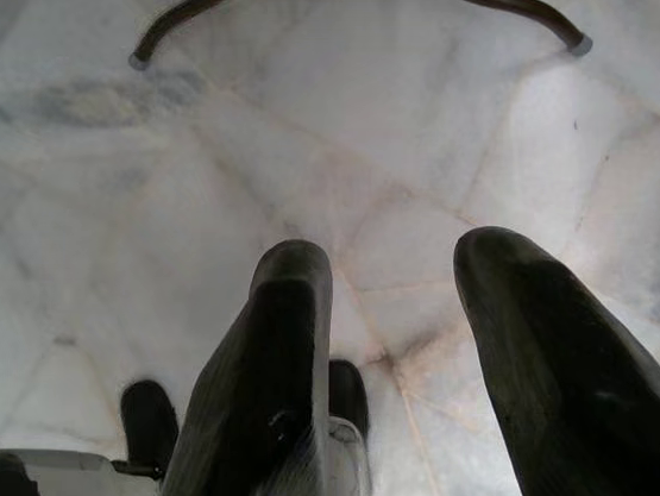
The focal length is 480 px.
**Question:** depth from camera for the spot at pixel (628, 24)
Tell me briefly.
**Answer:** It's about 64.4 centimetres away.

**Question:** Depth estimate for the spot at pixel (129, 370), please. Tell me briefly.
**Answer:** The spot at pixel (129, 370) sits about 67.2 centimetres away.

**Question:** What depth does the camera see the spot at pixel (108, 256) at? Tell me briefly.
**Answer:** About 69.2 centimetres from the camera.

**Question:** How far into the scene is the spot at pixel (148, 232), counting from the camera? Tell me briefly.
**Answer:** I'd estimate 68.9 centimetres.

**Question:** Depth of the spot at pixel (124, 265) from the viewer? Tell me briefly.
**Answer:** 68.8 centimetres or so.

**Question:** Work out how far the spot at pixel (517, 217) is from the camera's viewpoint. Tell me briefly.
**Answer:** 63.5 centimetres.

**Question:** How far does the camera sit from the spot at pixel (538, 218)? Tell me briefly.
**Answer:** The depth is 63.3 centimetres.

